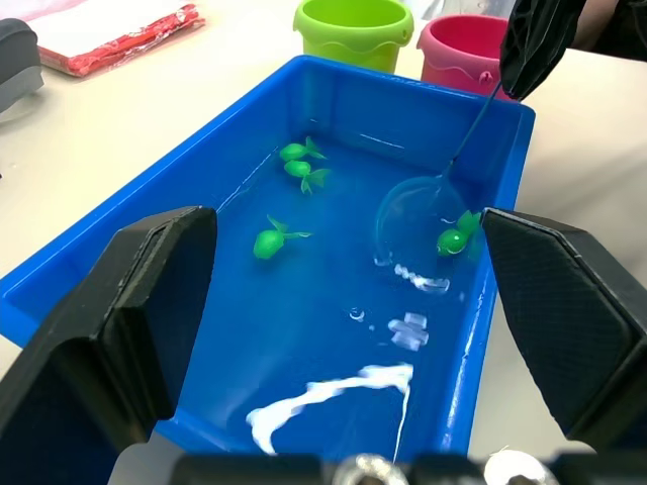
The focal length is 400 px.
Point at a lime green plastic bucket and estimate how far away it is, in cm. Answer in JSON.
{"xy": [360, 32], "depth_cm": 34.2}
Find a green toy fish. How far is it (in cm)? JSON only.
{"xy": [293, 152], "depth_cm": 32.7}
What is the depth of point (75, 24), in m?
0.528
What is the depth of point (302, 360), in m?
0.216
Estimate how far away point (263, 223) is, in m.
0.280
